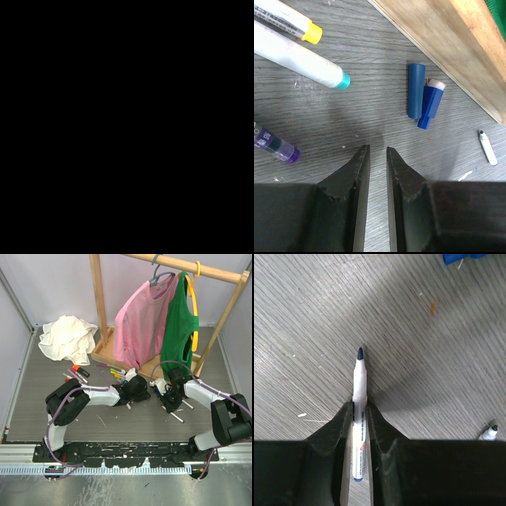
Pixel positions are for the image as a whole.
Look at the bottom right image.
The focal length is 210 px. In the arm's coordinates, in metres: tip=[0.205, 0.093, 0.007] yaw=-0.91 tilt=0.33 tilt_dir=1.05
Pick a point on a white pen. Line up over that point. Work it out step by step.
White pen: at (360, 377)
Where the gripper would land: (359, 405)
Gap right in the image ≈ 0.002 m
Gap up in the image ≈ 0.029 m
Image right, in the arm's axes = (cos(yaw), sin(yaw)) = (cos(-0.91), sin(-0.91)) = (0.614, -0.790)
Image up, in the arm's axes = (-sin(yaw), cos(yaw)) = (0.790, 0.614)
Move = gap right × image right + gap up × image up = 0.002 × (0.614, -0.790) + 0.029 × (0.790, 0.614) = (0.024, 0.016) m
Goal = tip + move = (0.205, 0.093) + (0.024, 0.016) = (0.229, 0.109) m
Length of the move = √(0.024² + 0.016²) = 0.029 m
Lined up already (within 0.02 m)? 0.029 ≥ 0.02, so no
